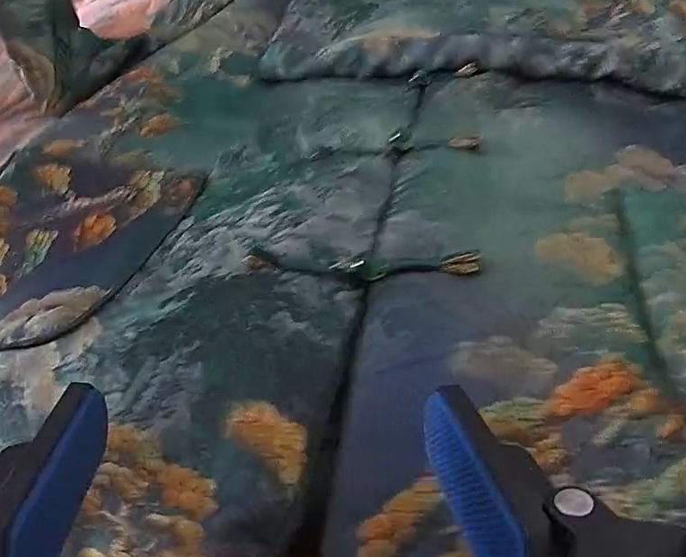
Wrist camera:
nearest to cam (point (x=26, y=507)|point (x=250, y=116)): point (x=26, y=507)
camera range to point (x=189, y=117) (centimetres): 31
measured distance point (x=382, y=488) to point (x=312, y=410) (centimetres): 3
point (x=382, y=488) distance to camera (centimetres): 14
